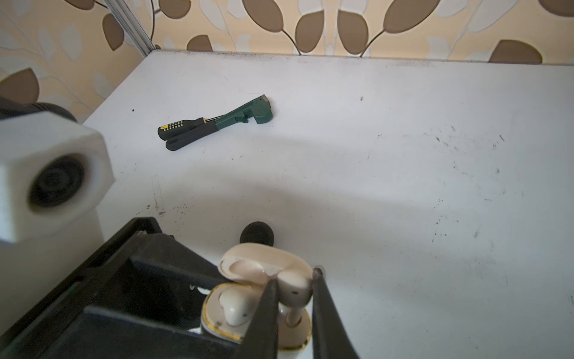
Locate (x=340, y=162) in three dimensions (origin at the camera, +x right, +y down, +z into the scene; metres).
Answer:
(0.080, -0.018, 0.350)

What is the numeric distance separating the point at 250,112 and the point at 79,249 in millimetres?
347

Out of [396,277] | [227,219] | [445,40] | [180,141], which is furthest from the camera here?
[445,40]

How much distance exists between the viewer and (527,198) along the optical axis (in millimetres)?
284

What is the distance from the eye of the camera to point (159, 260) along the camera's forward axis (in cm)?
11.1

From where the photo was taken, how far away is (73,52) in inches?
19.99

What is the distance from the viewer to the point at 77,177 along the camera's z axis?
7.7 cm

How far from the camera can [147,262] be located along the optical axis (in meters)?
0.109

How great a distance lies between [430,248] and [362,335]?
137 millimetres

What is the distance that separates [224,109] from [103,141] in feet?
1.328

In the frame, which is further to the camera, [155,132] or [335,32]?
[335,32]

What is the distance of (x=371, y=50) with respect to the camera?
0.498 meters

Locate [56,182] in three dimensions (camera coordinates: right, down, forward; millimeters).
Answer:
(-83, 3, 70)

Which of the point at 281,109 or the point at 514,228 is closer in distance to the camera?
the point at 514,228

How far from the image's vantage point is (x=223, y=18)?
1.737 feet

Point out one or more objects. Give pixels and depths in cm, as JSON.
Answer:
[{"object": "black screwdriver", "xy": [217, 124], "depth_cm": 41.1}, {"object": "case", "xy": [291, 345], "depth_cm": 9.1}]

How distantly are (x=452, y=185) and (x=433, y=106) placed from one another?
162mm

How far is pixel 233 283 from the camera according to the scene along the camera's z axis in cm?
10.4
